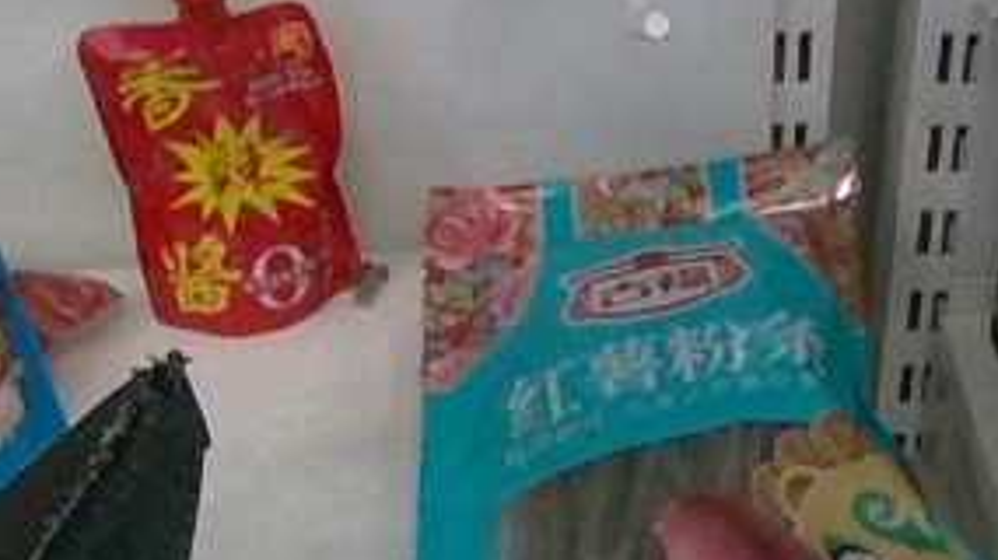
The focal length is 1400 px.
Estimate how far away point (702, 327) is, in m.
0.55
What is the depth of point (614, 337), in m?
0.55
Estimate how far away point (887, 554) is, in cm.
45.6
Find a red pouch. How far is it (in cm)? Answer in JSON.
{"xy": [218, 106], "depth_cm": 57.8}
